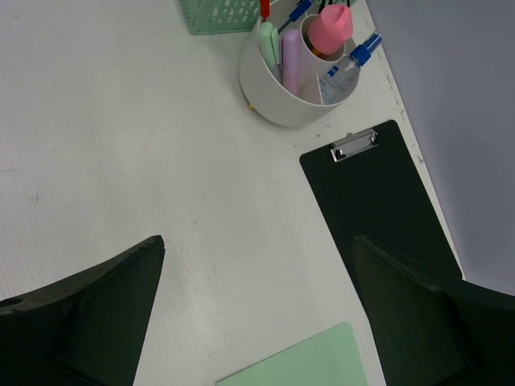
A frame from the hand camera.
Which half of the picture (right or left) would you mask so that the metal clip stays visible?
left

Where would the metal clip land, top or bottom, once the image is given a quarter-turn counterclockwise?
top

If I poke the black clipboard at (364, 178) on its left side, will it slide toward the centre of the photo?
no

